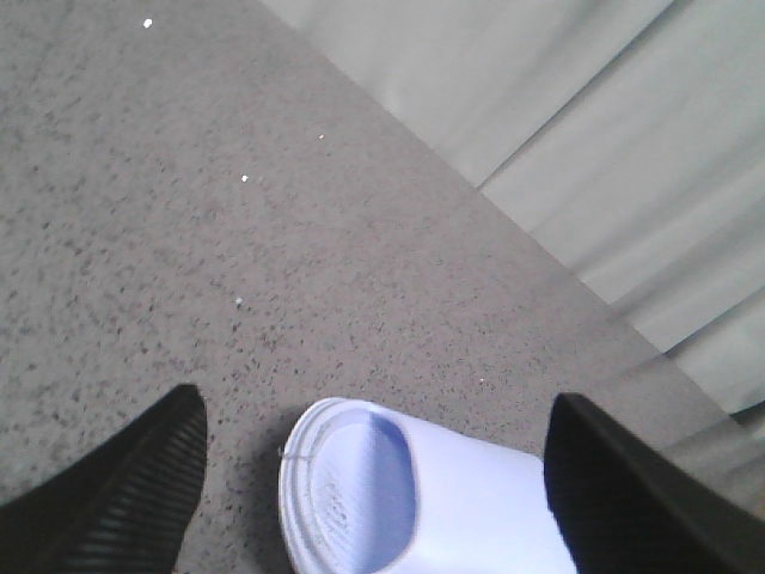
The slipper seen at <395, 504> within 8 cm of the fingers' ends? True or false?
false

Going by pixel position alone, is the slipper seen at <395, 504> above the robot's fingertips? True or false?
false

